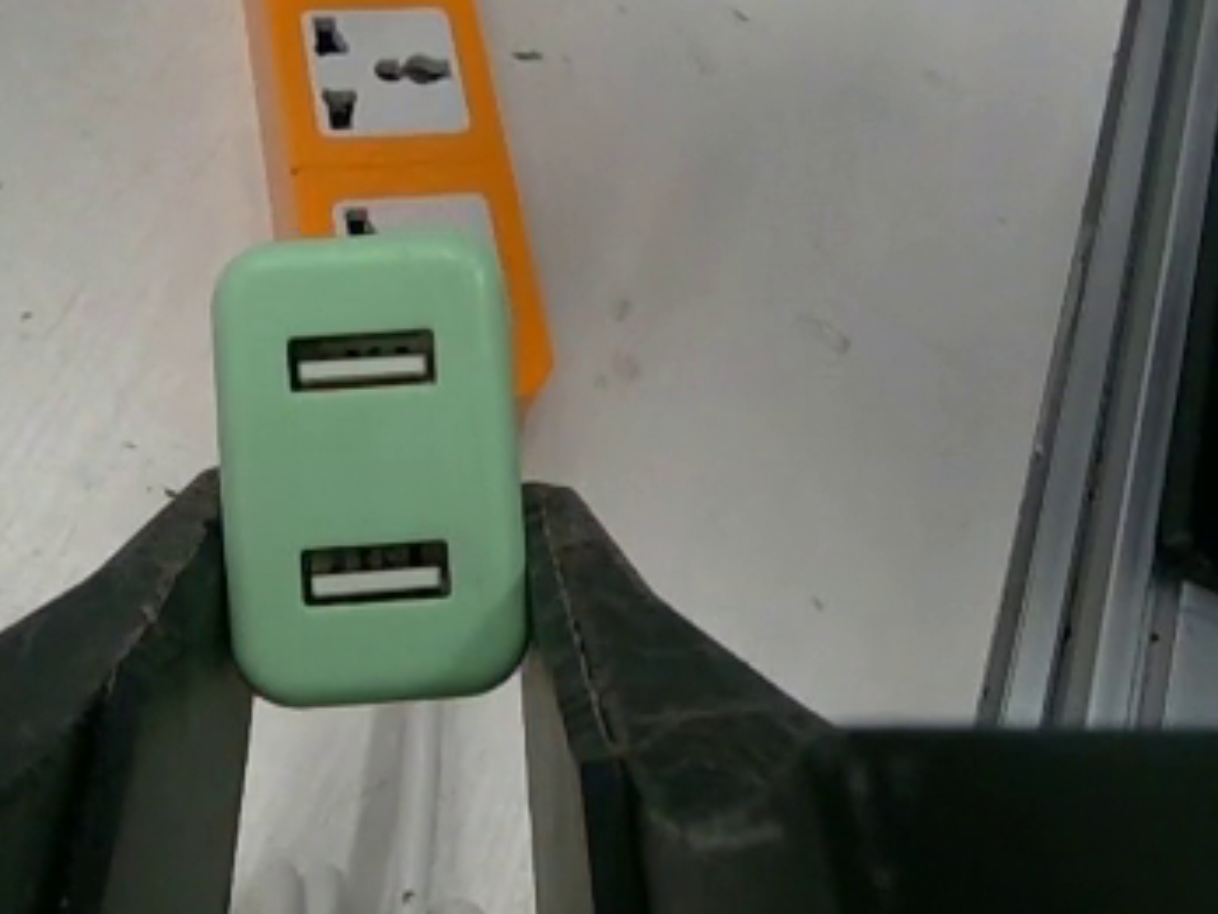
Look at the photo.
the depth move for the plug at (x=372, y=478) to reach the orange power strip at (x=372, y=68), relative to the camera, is farther
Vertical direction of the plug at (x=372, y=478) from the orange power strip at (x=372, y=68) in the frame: down
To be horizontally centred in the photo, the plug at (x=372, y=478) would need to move right.
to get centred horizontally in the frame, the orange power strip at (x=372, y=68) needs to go right.
